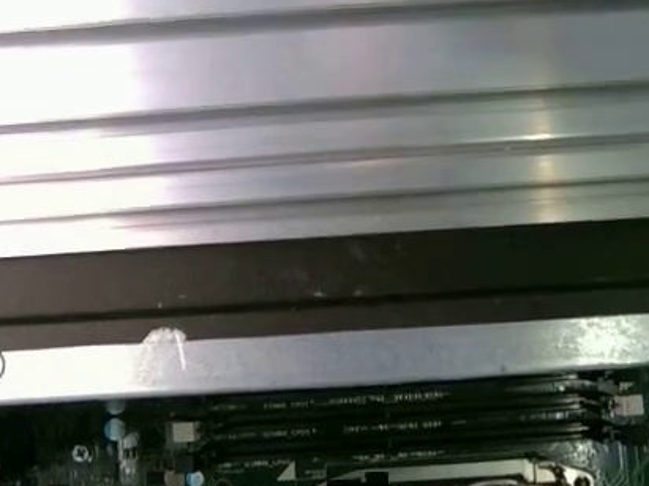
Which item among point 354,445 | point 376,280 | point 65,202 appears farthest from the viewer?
point 65,202

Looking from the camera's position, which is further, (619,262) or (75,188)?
(75,188)

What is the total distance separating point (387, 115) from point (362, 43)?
0.03m

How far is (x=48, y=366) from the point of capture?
0.08 m

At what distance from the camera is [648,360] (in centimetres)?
7.6

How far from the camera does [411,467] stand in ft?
0.71

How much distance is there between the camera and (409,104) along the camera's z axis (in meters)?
0.26

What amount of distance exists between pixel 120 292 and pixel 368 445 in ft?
0.53

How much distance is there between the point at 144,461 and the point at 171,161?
0.388 ft

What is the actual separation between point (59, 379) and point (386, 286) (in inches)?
1.65

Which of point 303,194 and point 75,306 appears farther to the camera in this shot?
point 303,194

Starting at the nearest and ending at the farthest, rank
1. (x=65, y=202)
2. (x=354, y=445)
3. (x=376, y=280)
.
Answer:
(x=376, y=280), (x=354, y=445), (x=65, y=202)

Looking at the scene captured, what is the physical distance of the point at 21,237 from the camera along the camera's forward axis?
25.7 centimetres

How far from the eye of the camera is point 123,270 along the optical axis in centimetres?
7.7

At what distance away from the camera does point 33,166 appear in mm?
259

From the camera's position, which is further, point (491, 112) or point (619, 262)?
point (491, 112)

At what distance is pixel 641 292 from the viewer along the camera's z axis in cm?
7.7

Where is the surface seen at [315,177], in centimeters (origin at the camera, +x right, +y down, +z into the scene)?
(-0.4, -2.7, 25.9)

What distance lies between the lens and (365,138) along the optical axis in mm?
261

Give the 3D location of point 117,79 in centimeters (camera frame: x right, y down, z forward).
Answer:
(-8.6, -6.8, 26.1)

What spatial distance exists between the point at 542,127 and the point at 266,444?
0.17m

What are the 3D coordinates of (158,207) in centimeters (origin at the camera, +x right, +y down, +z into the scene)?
(-6.8, -1.4, 25.8)
